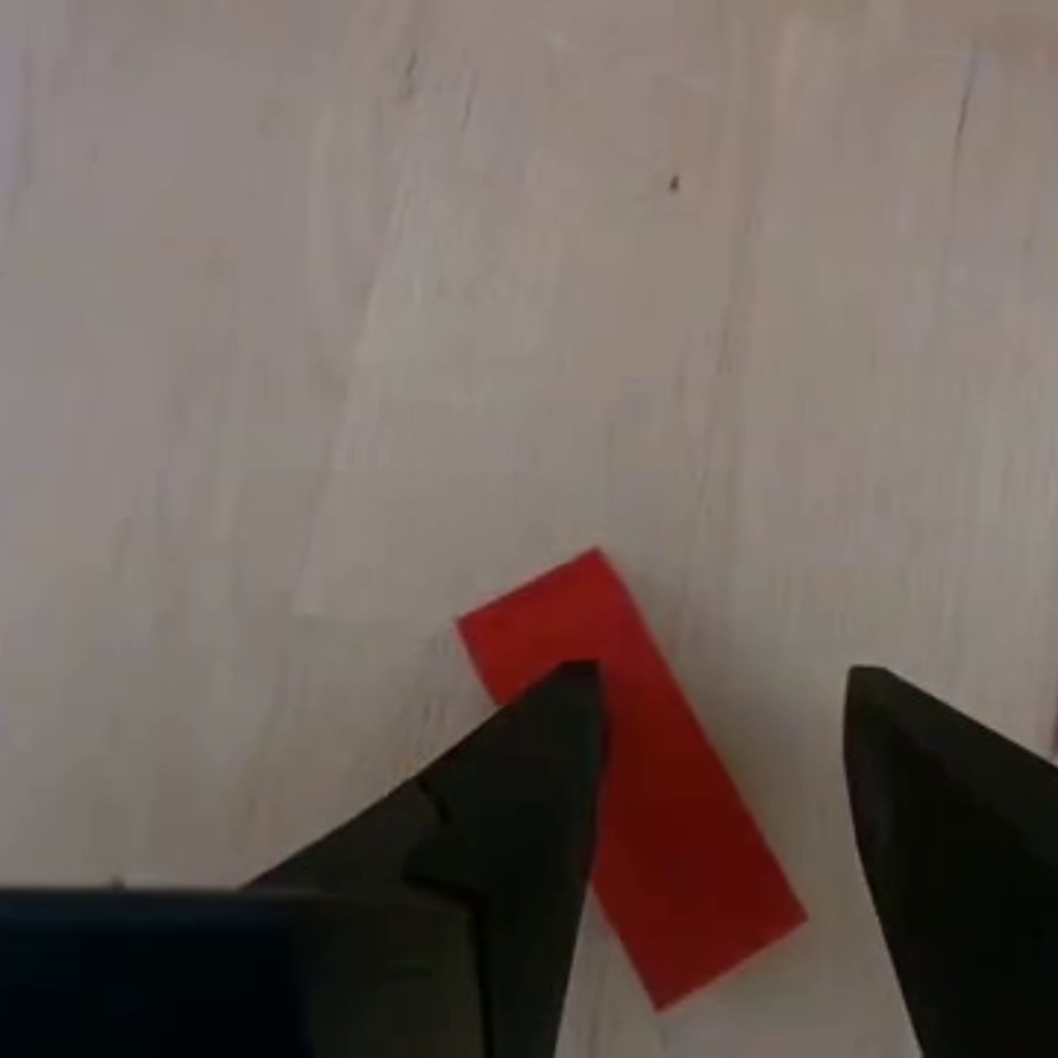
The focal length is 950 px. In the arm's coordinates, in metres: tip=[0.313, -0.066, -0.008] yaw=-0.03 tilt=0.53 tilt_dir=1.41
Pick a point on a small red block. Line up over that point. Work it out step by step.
Small red block: pixel (636, 777)
Spot straight below the gripper: (715, 703)
Gap right in the picture: about -0.010 m
Gap up in the picture: about -0.008 m
Picture right, in the arm's axes = (cos(yaw), sin(yaw)) = (cos(-0.03), sin(-0.03)) = (1.000, -0.030)
Picture up, in the arm's axes = (-sin(yaw), cos(yaw)) = (0.030, 1.000)
Move = gap right * picture right + gap up * picture up = -0.010 * (1.000, -0.030) + (-0.008) * (0.030, 1.000) = (-0.010, -0.008) m
Target = tip + move = (0.313, -0.066) + (-0.010, -0.008) = (0.303, -0.074) m
Length of the move = sqrt((-0.010)^2 + (-0.008)^2) = 0.013 m
Lined up before moving (within 0.02 m)? 0.013 < 0.02, so yes
